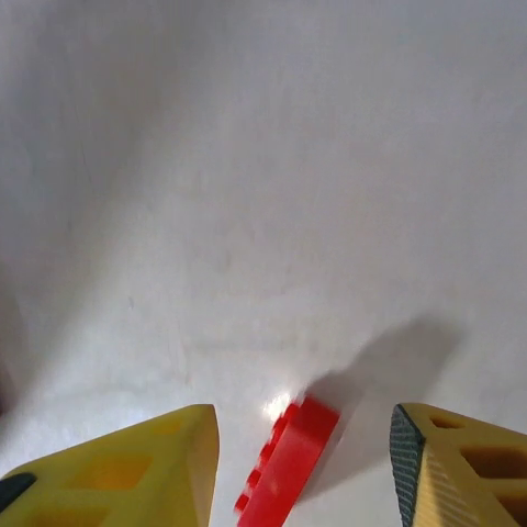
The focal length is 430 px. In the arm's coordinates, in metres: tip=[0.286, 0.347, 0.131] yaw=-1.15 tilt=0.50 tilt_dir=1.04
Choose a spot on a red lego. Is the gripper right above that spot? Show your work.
Red lego: at (301, 433)
Where the gripper would land: (377, 326)
Gap right in the image ≈ -0.029 m
Gap up in the image ≈ -0.044 m
Image right, in the arm's axes = (cos(yaw), sin(yaw)) = (cos(-1.15), sin(-1.15)) = (0.408, -0.913)
Image up, in the arm's axes = (-sin(yaw), cos(yaw)) = (0.913, 0.408)
Move = gap right * image right + gap up * image up = -0.029 * (0.408, -0.913) + (-0.044) * (0.913, 0.408) = (-0.052, 0.009) m
Goal = tip + move = (0.286, 0.347) + (-0.052, 0.009) = (0.234, 0.356) m
Distance to move = sqrt((-0.052)^2 + 0.009^2) = 0.053 m
Lined up (within 0.02 m)? 0.053 >= 0.02, so no
